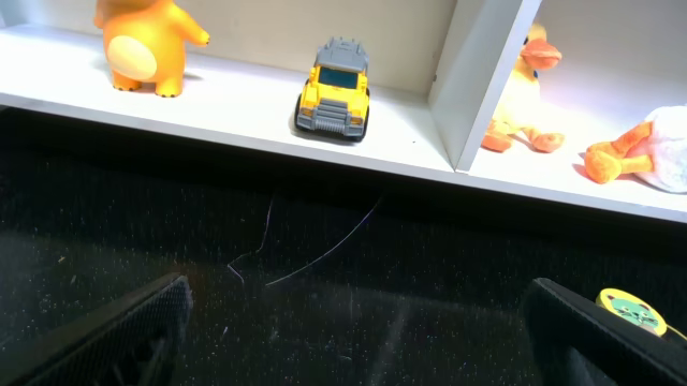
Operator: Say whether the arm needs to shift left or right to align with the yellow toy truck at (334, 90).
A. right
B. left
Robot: B.
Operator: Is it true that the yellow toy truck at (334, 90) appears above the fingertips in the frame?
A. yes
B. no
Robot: A.
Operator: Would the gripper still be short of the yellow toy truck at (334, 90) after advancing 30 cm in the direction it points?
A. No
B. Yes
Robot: A.
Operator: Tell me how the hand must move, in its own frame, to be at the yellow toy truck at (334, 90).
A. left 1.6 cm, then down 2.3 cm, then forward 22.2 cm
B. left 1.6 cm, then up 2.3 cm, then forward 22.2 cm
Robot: B.
